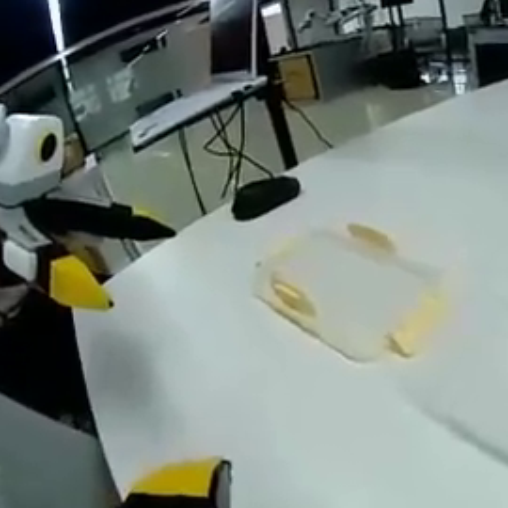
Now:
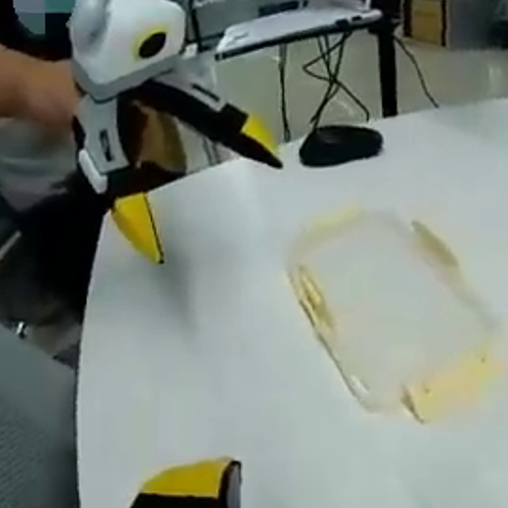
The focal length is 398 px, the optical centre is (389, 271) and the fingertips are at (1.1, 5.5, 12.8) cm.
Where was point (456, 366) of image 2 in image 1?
[419, 310]
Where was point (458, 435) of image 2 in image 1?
[438, 354]
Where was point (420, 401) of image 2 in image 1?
[403, 340]
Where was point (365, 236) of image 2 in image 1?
[313, 251]
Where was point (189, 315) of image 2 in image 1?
[183, 351]
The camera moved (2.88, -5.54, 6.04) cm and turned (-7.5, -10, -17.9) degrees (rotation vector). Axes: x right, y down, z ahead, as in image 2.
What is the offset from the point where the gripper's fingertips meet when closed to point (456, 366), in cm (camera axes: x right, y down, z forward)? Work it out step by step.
Same point in image 1: (419, 310)
Lens distortion: small
With the camera's turn undone = (419, 310) rotated by (7.5, 10, 17.9) degrees = (483, 277)
Disparity in y = 277 − 366 = -89 px
Pixels from centre = 277 − 271 = 6 px
Depth = (focal length × move down − pixels from centre × move ahead) / disparity = (398 × (-5.54) − 6 × 6.04) / (-89) = (-2204.92 − 36.24) / (-89) = -2241.16 / (-89) = 25.2 cm
Right of the camera ≈ 4.4 cm
Down from the camera ≈ 6.2 cm
From the fingertips = (right, down, depth) − fingertips = (4.4, 6.2, 25.2) − (1.1, 5.5, 12.8) = (3.3, 0.7, 12.4) cm
Between the fingers? no
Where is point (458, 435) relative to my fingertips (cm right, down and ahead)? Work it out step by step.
Same point in image 1: (438, 354)
Lens distortion: too large to triangulate
Depth ≈ 21.0 cm
Right of the camera ≈ 3.9 cm
Down from the camera ≈ 9.3 cm
From the fingertips = (right, down, depth) − fingertips = (3.9, 9.3, 21.0) − (1.1, 5.5, 12.8) = (2.8, 3.8, 8.2) cm
Between the fingers? no
